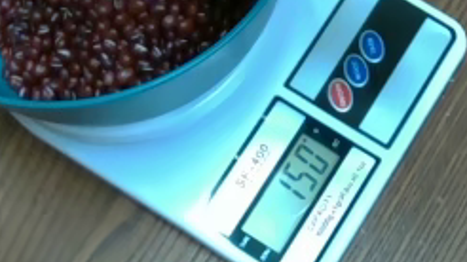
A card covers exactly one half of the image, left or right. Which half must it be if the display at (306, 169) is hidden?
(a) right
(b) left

(a)

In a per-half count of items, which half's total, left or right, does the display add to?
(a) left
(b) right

(b)

